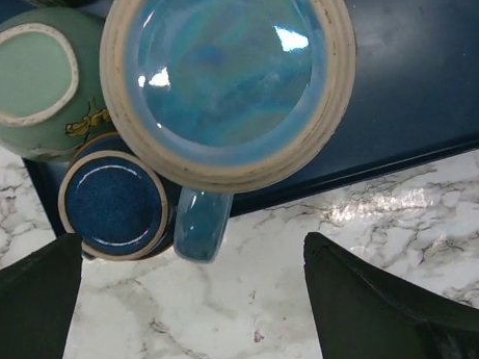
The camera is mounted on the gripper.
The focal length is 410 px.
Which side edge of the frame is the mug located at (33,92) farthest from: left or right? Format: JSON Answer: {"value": "right"}
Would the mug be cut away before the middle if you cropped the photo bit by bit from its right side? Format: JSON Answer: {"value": "no"}
